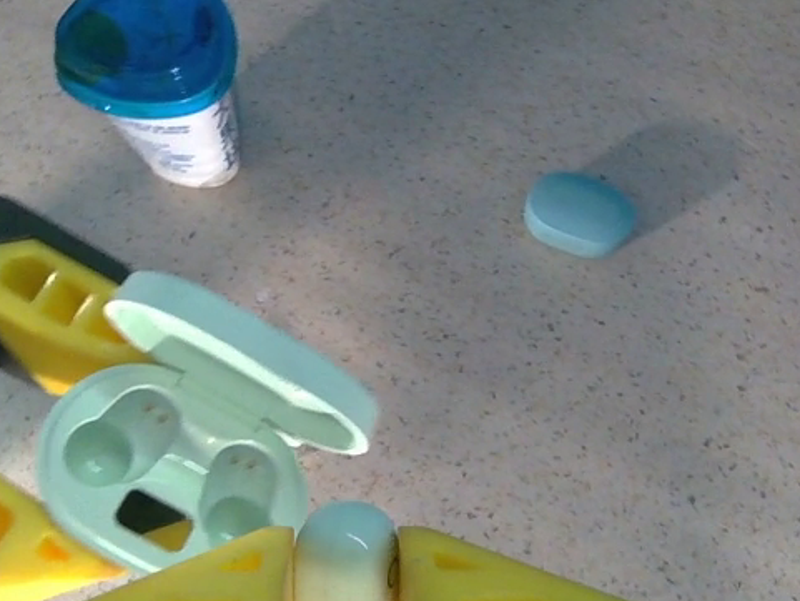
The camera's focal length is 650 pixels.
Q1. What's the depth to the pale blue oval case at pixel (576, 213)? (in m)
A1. 0.362m

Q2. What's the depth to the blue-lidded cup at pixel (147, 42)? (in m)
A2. 0.344m

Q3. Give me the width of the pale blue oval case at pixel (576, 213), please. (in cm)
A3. 5.8cm

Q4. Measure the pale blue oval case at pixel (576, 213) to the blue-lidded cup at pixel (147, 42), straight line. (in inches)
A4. 9.9in

